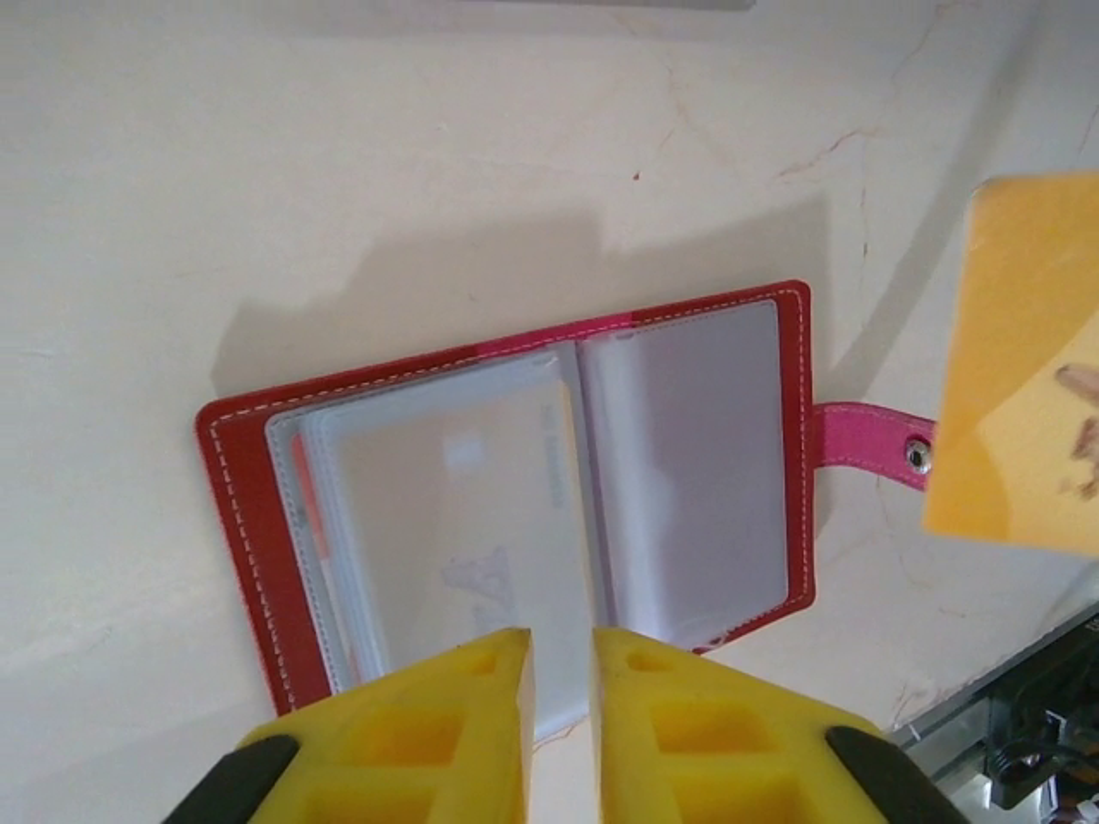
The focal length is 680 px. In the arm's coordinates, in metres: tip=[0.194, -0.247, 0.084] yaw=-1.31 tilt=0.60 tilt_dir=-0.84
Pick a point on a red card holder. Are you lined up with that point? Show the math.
Red card holder: pixel (861, 436)
Going straight down, the gripper lands at: (420, 535)
Error right in the picture ≈ 0.138 m
Error up in the picture ≈ 0.005 m
Picture right, in the arm's axes = (cos(yaw), sin(yaw)) = (cos(-1.31), sin(-1.31)) = (0.258, -0.966)
Picture up, in the arm's axes = (-sin(yaw), cos(yaw)) = (0.966, 0.258)
Move = error right × picture right + error up × picture up = 0.138 × (0.258, -0.966) + 0.005 × (0.966, 0.258) = (0.040, -0.132) m
New position = tip + move = (0.194, -0.247) + (0.040, -0.132) = (0.234, -0.379) m
Distance to move = √(0.040² + (-0.132)²) = 0.138 m
Lined up (within 0.02 m)? 0.138 ≥ 0.02, so no
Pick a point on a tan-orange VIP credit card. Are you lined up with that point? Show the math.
Tan-orange VIP credit card: pixel (1017, 436)
Going straight down, the gripper lands at: (420, 535)
Error right in the picture ≈ 0.089 m
Error up in the picture ≈ 0.024 m
Picture right, in the arm's axes = (cos(yaw), sin(yaw)) = (cos(-1.31), sin(-1.31)) = (0.258, -0.966)
Picture up, in the arm's axes = (-sin(yaw), cos(yaw)) = (0.966, 0.258)
Move = error right × picture right + error up × picture up = 0.089 × (0.258, -0.966) + 0.024 × (0.966, 0.258) = (0.046, -0.080) m
New position = tip + move = (0.194, -0.247) + (0.046, -0.080) = (0.240, -0.327) m
Distance to move = √(0.046² + (-0.080)²) = 0.092 m
Lined up (within 0.02 m)? 0.092 ≥ 0.02, so no
